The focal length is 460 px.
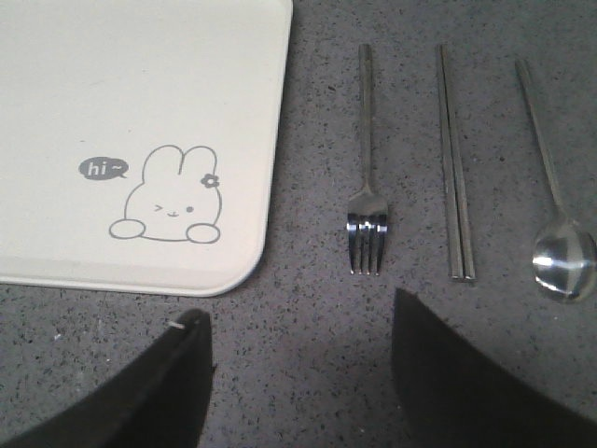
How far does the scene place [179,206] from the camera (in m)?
0.29

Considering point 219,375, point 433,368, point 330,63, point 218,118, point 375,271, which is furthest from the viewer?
point 330,63

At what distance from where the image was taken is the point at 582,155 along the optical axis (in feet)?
0.99

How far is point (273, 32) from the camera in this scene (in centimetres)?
36.0

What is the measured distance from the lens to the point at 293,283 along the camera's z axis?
26.6cm

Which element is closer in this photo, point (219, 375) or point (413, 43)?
point (219, 375)

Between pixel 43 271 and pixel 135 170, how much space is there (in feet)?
0.27

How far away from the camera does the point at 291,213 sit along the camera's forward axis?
0.29 metres

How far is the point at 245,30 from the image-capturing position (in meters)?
0.36

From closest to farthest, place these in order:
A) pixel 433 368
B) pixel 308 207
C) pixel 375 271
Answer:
1. pixel 433 368
2. pixel 375 271
3. pixel 308 207

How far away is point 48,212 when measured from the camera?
0.952ft

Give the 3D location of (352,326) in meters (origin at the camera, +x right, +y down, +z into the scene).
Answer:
(0.031, 0.062, 0.254)

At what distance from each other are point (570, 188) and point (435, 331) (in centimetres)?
24.7

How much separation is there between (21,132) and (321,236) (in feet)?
0.72

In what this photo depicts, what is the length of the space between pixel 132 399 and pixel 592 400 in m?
0.24

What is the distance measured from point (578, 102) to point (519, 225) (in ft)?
0.37

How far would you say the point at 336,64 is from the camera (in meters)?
0.35

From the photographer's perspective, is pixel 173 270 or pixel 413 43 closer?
pixel 173 270

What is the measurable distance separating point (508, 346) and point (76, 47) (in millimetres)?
363

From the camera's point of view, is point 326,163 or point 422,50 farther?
point 422,50

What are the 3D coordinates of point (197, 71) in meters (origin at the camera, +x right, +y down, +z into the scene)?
(-0.073, -0.105, 0.343)

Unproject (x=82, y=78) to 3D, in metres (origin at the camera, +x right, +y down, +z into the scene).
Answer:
(-0.157, -0.099, 0.342)

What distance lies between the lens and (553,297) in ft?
0.85
